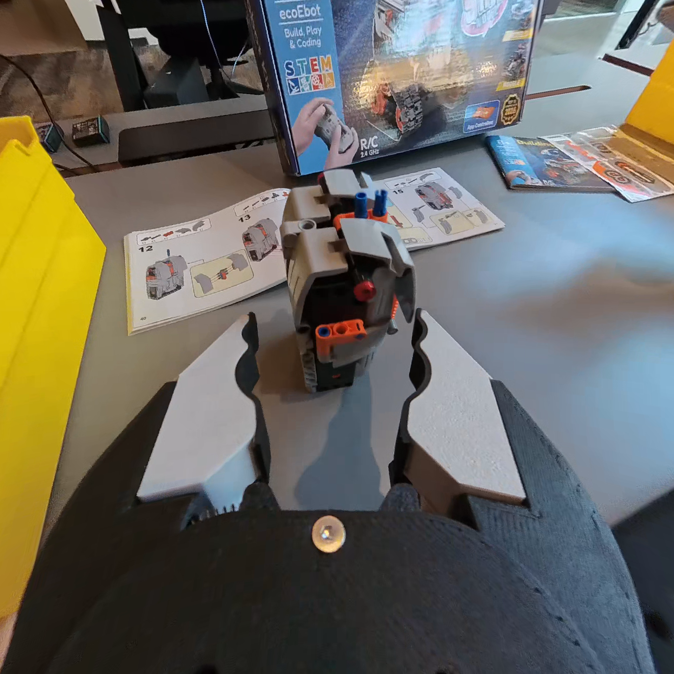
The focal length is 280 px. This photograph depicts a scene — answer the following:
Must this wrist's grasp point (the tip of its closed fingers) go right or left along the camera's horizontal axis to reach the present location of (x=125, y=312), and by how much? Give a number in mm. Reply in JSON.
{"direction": "left", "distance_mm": 173}

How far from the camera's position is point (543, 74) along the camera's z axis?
548 mm

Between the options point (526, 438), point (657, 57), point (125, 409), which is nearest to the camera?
point (526, 438)

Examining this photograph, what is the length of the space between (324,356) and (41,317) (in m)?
0.181

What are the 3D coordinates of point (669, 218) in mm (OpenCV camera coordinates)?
(359, -128, 306)

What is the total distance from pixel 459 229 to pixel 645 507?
0.250m

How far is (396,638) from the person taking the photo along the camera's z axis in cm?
3.9

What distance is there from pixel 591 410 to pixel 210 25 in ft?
6.207

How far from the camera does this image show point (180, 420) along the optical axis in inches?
3.02

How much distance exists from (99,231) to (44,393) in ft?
0.645

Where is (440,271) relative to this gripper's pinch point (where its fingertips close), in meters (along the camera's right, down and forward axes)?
(0.096, -0.046, 0.108)

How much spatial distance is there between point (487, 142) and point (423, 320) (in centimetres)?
41.1

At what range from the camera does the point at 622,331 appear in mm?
225

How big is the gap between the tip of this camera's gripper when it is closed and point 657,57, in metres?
1.058

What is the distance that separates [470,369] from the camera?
93mm

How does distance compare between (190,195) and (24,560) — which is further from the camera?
(190,195)

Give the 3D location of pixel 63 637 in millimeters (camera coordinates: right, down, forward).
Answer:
(-41, 45, 43)

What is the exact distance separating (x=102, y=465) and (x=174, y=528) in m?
0.027

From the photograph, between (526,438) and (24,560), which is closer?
(526,438)

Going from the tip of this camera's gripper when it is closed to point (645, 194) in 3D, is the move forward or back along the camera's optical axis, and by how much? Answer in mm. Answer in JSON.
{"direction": "forward", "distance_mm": 174}

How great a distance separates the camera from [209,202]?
315mm

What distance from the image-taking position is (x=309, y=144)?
29.4cm

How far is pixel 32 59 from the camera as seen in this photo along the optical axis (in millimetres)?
2724

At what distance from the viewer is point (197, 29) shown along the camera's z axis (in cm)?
119.9

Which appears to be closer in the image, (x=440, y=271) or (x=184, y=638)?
(x=184, y=638)

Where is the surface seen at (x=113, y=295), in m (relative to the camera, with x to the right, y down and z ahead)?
(-0.191, -0.035, 0.241)

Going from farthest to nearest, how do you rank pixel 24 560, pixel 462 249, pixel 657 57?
pixel 657 57, pixel 462 249, pixel 24 560
